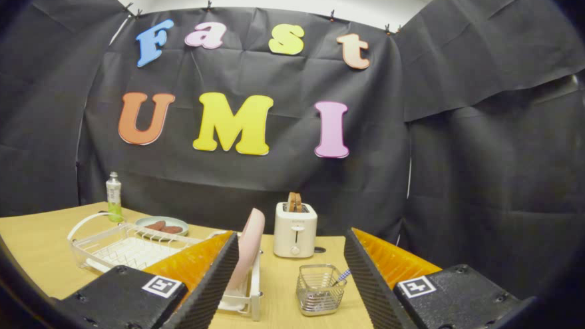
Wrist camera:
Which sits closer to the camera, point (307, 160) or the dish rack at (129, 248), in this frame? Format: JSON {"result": "dish rack at (129, 248)"}
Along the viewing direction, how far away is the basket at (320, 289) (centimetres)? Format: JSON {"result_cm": 29.5}
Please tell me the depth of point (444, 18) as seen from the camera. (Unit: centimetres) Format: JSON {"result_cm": 56.6}
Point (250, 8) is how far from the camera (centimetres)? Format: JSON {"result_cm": 93.0}
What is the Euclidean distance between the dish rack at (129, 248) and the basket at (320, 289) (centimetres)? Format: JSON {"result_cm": 49.3}
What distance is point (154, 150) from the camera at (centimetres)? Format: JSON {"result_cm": 86.0}
